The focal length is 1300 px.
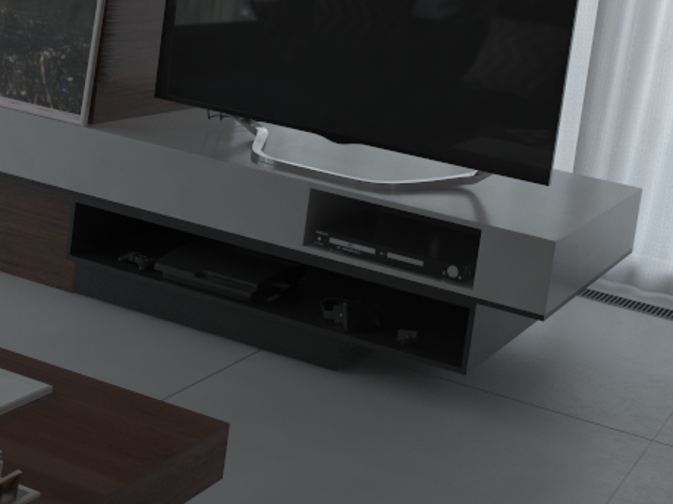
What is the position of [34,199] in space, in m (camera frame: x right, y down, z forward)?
(-0.89, -0.16, 3.91)

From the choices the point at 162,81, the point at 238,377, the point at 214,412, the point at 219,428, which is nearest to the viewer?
the point at 219,428

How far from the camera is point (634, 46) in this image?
14.5 feet

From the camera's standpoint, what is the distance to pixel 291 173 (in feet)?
11.4

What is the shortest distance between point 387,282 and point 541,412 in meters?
0.54

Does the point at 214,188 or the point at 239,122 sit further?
the point at 239,122

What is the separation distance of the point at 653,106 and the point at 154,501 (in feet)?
9.36

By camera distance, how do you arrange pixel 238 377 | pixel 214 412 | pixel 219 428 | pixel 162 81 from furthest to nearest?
pixel 162 81
pixel 238 377
pixel 214 412
pixel 219 428

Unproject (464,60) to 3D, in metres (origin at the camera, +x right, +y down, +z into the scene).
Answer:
(0.33, -0.50, 3.37)

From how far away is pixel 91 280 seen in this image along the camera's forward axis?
12.7ft

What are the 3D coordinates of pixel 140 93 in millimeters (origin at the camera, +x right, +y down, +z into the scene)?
(-593, -480, 3935)

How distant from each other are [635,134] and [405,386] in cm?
157

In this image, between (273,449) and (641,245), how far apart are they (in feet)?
6.74

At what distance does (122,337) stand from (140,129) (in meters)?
0.60

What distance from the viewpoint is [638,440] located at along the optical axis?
3354 millimetres

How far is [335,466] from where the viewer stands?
3.01 m

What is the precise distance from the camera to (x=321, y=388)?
3.43 meters

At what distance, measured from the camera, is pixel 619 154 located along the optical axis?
4.57 meters

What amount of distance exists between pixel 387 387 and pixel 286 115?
798 millimetres

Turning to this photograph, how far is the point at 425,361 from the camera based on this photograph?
3.36 metres

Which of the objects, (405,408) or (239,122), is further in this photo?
(239,122)

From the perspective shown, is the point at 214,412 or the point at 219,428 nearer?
the point at 219,428

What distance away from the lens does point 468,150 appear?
11.2ft
